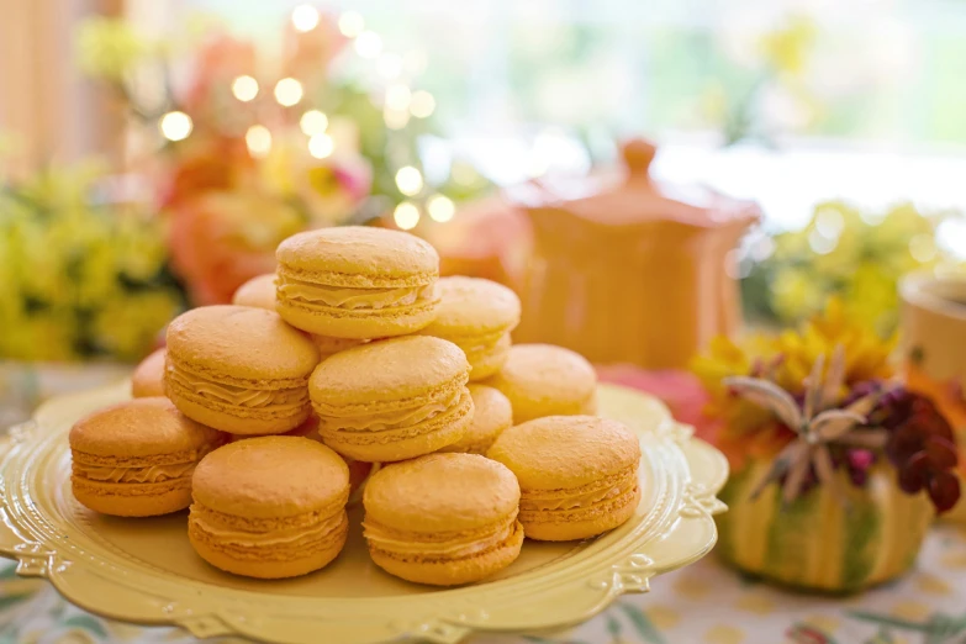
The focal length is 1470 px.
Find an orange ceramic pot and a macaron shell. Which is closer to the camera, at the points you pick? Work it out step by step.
Orange ceramic pot: at (631, 267), depth: about 62.4 cm
Macaron shell: at (268, 557), depth: about 44.7 cm
Comparison: 44.7 < 62.4
Answer: macaron shell
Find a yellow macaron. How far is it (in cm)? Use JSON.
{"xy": [357, 281], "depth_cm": 47.3}
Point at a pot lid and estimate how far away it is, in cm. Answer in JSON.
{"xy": [634, 196], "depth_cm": 62.1}
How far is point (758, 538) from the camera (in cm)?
56.6
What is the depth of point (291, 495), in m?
0.445
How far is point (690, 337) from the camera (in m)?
0.643
